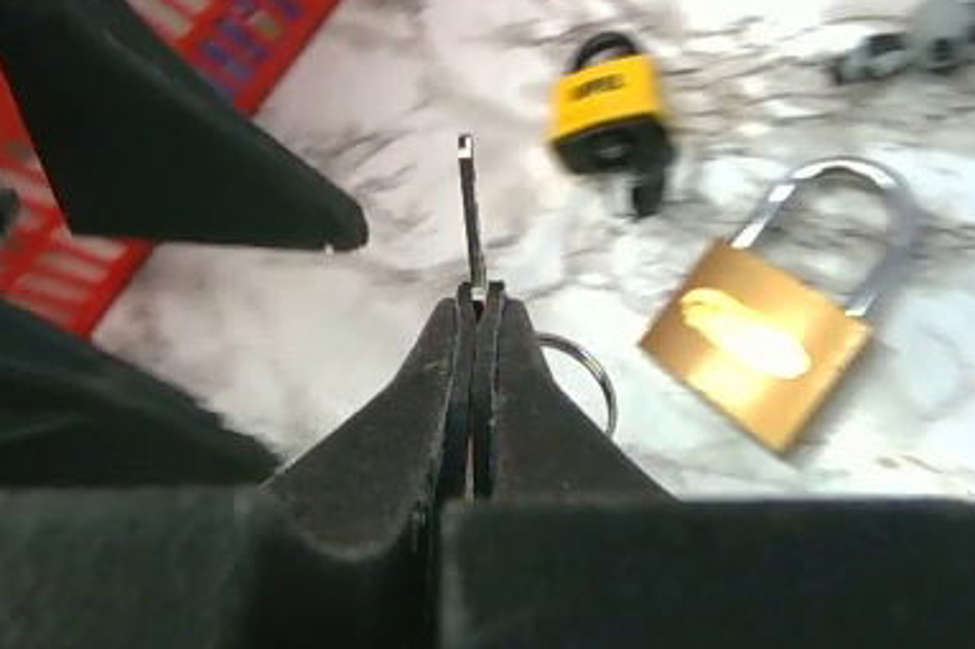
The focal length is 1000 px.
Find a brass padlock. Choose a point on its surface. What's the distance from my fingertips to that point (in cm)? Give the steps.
Where the fingertips would meet: pixel (485, 326), depth ≈ 14.9 cm
Brass padlock: pixel (759, 342), depth ≈ 32.8 cm
Forward = object depth − fingertip depth = 32.8 − 14.9 = 17.9 cm
Right of the fingertips ≈ 8.3 cm
Down from the fingertips ≈ 2.9 cm
Total distance = √(forward² + right² + down²) = √(17.9² + 8.3² + 2.9²) = 19.9 cm
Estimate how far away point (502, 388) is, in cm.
10.7
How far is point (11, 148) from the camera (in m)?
0.463
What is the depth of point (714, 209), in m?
0.380
